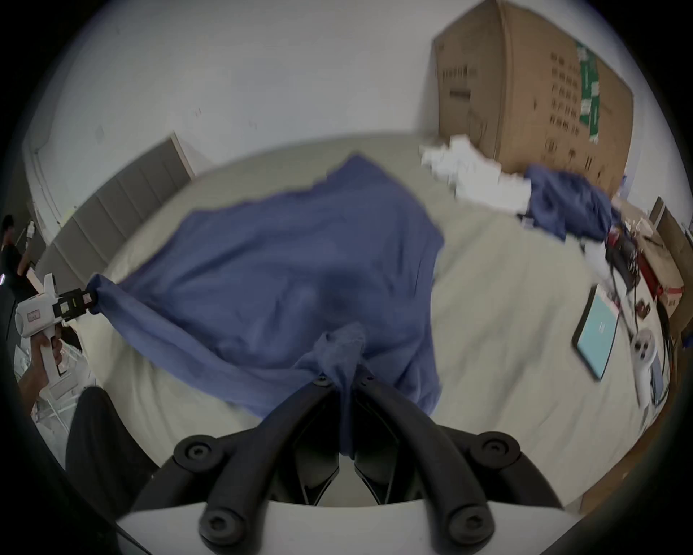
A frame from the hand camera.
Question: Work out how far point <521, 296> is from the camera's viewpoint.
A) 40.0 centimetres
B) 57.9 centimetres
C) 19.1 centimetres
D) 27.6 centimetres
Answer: C)

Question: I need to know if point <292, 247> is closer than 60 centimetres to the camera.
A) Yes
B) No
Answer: A)

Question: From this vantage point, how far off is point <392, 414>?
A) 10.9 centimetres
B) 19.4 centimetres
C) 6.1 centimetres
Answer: C)

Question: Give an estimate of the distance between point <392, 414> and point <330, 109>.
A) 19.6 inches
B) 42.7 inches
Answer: B)

